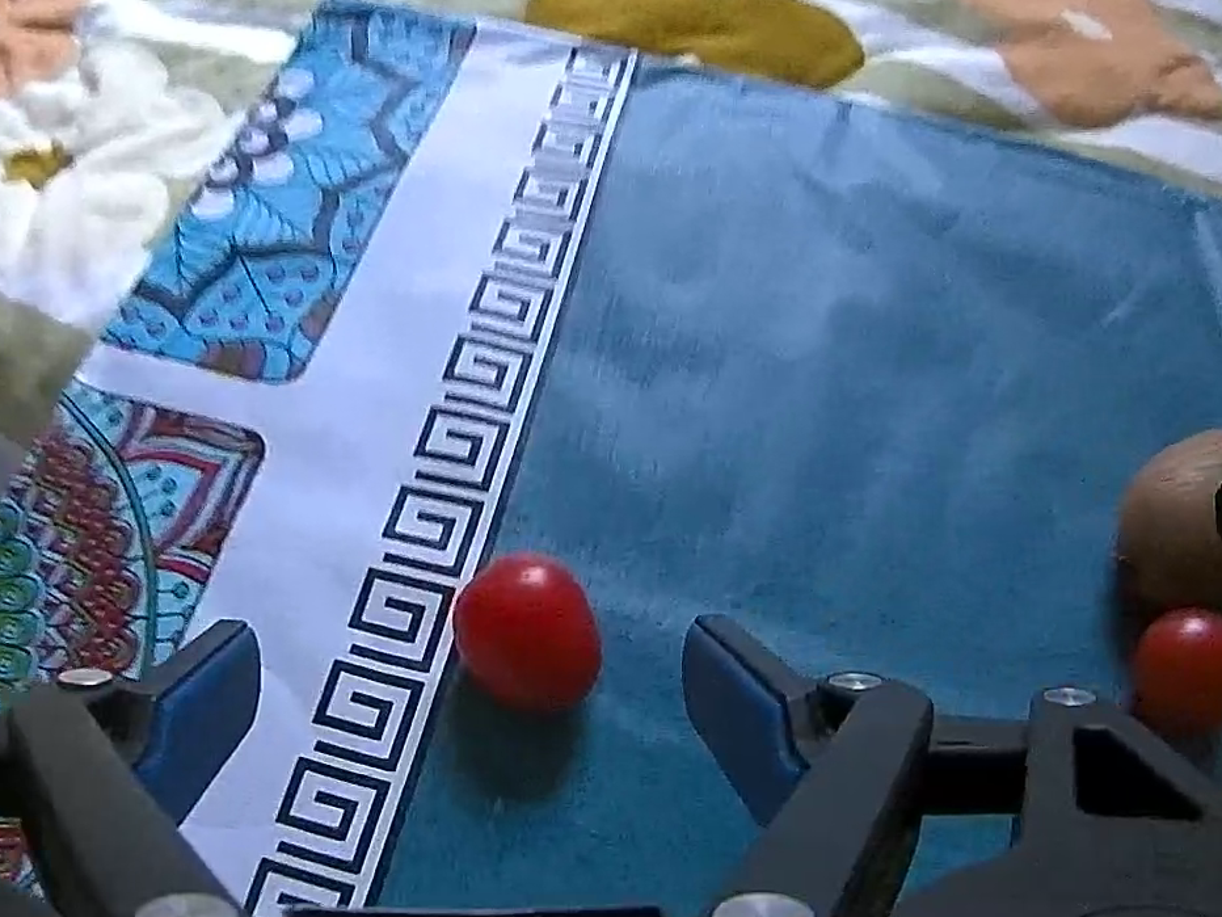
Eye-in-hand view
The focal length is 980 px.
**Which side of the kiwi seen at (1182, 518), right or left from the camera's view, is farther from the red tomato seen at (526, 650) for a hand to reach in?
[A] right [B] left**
A

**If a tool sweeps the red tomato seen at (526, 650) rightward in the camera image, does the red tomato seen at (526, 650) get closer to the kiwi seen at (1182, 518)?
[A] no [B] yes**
B

